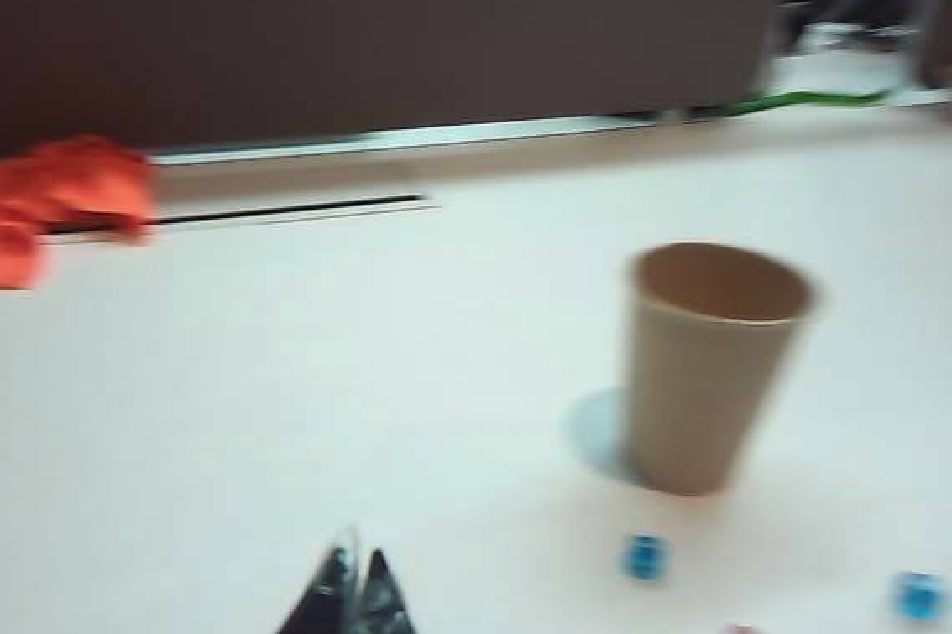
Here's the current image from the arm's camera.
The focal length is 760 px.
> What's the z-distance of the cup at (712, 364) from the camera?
Along the camera's viewing axis, the cup at (712, 364) is 11.5 inches out.
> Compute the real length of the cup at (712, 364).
Along its longest axis, the cup at (712, 364) measures 4.2 inches.
